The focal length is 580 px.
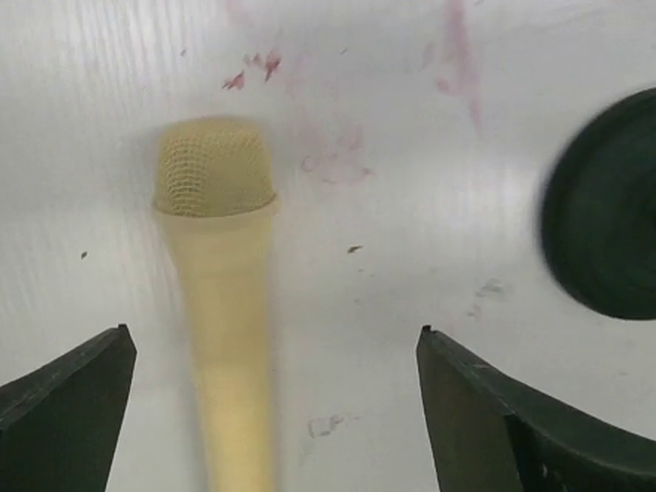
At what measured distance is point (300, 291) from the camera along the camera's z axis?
0.271 meters

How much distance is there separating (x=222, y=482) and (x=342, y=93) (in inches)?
7.20

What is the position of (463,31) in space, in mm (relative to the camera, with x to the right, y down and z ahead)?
(55, -87, 242)

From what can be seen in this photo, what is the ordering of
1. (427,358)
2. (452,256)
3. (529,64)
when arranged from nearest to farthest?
(427,358) < (529,64) < (452,256)

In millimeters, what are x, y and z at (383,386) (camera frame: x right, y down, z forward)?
(28, 71, 293)

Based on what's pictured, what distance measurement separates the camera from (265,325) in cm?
25.7

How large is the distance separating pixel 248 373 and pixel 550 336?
0.154 m

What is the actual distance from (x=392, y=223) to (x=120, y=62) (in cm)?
13.3

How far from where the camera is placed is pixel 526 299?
0.287 meters

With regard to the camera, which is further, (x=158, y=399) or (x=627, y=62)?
(x=158, y=399)

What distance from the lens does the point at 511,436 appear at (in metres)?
0.085

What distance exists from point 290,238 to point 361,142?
2.07 inches

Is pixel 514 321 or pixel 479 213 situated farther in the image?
pixel 514 321

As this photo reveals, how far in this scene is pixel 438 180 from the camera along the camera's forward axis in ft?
0.859

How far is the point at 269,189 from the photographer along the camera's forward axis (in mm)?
222

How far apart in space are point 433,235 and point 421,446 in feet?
0.392

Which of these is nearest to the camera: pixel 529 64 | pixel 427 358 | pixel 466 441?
pixel 466 441

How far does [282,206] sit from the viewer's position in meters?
0.256

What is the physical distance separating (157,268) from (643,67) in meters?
0.230

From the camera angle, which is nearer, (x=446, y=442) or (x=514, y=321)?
(x=446, y=442)

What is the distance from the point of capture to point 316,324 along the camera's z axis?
277 millimetres

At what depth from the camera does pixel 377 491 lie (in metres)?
0.316

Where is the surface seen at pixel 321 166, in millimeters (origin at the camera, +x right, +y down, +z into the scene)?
(-3, -34, 253)
